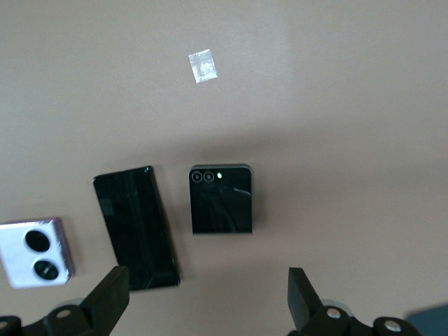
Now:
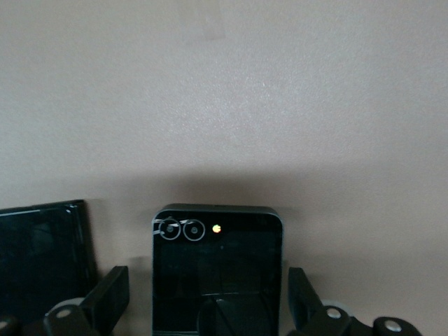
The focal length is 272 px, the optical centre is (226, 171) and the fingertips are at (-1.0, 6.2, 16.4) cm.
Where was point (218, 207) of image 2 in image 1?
[219, 165]
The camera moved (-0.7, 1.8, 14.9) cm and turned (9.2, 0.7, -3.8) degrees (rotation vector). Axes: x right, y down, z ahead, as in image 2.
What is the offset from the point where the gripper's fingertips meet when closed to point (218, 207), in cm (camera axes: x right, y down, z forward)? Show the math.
Same point in image 1: (219, 165)
Lens distortion: small
Corrected for the turn = (219, 165) rotated by (-9.2, -0.7, 3.8) degrees = (215, 208)
Shift in x = 215 − 218 = -3 px, too small to triangulate
Depth by eye ≈ 15.2 cm
Right of the camera = (x − centre x) × depth ÷ focal length = (218 − 226) × 15.2 ÷ 272 = -0.4 cm
Down from the camera = (y − centre y) × depth ÷ focal length = (207 − 171) × 15.2 ÷ 272 = 2.0 cm
From the fingertips = (right, down, depth) − fingertips = (-0.4, 2.0, 15.2) − (-1.0, 6.2, 16.4) = (0.6, -4.2, -1.2) cm
If I closed now, would that point be between the fingertips? no
